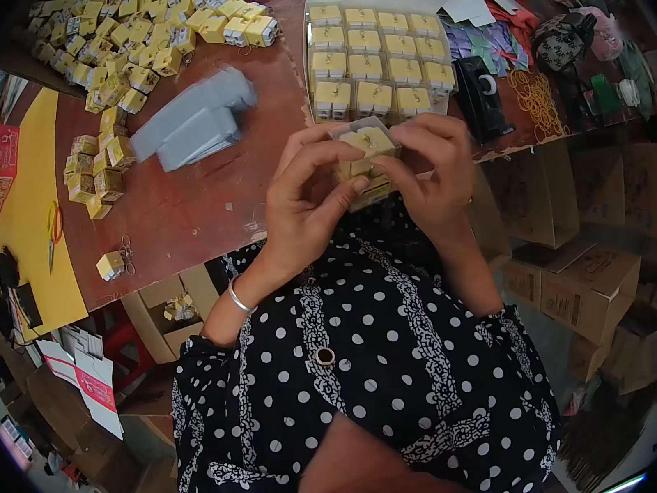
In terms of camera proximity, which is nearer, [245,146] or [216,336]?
[216,336]

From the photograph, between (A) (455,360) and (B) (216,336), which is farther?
(B) (216,336)

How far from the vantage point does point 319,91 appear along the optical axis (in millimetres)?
274

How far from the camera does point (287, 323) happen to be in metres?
0.232

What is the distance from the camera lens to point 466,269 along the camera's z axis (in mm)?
271

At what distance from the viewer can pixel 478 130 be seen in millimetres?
347

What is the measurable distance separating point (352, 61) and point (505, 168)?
94.7 cm

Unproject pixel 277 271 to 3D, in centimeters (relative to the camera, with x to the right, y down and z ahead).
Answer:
(-5.2, 2.5, 25.3)

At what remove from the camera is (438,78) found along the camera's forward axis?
10.77 inches

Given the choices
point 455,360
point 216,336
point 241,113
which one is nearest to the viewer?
point 455,360

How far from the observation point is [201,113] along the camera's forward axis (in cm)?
29.4

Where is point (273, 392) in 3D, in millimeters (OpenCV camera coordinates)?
(-48, 127, 192)

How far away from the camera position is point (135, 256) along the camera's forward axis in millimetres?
379

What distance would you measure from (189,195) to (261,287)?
8.81 inches

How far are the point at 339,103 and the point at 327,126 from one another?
0.090 metres

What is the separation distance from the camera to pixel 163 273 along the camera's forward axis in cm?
38.5

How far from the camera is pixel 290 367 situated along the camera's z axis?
0.677ft

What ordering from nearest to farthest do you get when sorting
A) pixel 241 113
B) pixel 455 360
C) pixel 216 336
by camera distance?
1. pixel 455 360
2. pixel 216 336
3. pixel 241 113

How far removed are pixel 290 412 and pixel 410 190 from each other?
0.714 feet

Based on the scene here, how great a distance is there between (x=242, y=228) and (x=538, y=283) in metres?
1.180

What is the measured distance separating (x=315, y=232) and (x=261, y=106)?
0.265 metres

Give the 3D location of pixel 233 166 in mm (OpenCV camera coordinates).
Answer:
(-150, -125, 366)

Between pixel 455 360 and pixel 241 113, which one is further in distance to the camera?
pixel 241 113
